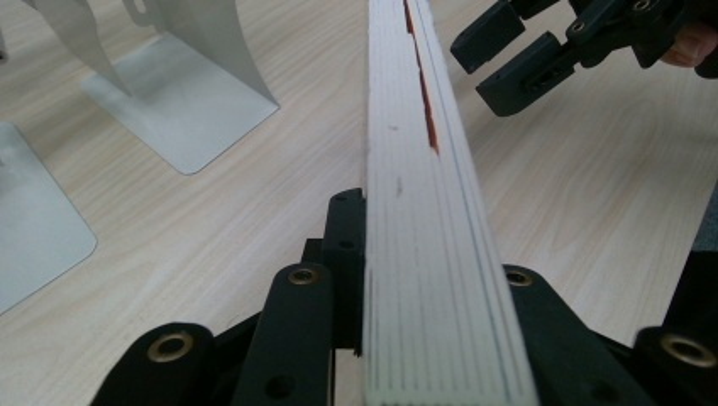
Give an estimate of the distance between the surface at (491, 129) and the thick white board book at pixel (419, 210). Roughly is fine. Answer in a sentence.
The thick white board book at pixel (419, 210) lies at a distance from the surface at (491, 129) of about 220 mm.
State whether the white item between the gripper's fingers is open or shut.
Shut
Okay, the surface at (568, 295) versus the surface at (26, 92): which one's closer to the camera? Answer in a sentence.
Of the surface at (568, 295) and the surface at (26, 92), the lower depth value goes to the surface at (568, 295).
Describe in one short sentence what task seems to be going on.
A gripper seems to be picking up or placing a thick white book on a table with metal bookends.
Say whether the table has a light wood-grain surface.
Yes, it does.
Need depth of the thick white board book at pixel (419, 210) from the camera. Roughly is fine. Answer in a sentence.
Relative to the camera, the thick white board book at pixel (419, 210) sits at a depth of 78 mm.
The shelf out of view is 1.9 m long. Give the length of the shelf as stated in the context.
1.9 m
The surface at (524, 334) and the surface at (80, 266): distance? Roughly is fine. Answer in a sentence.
The surface at (524, 334) and the surface at (80, 266) are 236 mm apart.
